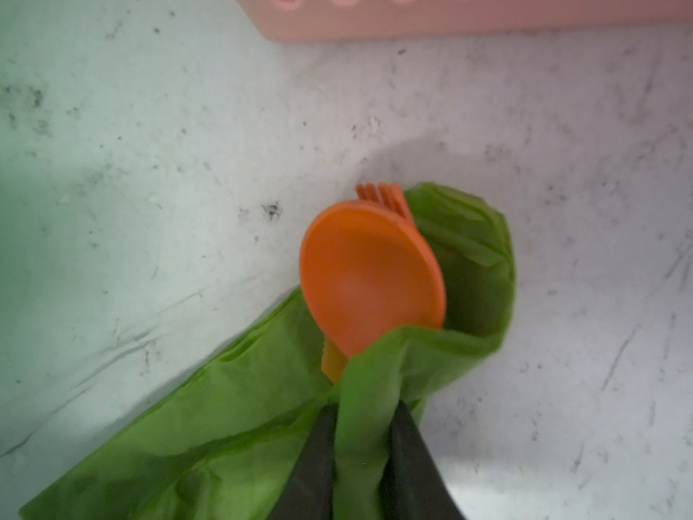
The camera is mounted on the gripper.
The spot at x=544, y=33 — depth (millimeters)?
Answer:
approx. 84 millimeters
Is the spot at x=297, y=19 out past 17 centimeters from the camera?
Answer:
no
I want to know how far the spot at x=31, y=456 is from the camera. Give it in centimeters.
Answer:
approx. 12.1 centimeters
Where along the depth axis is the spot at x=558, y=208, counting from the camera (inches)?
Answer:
approx. 3.4 inches
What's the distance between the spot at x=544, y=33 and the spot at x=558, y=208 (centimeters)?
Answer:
approx. 5.0 centimeters
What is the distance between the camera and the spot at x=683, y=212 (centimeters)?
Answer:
approx. 8.2 centimeters
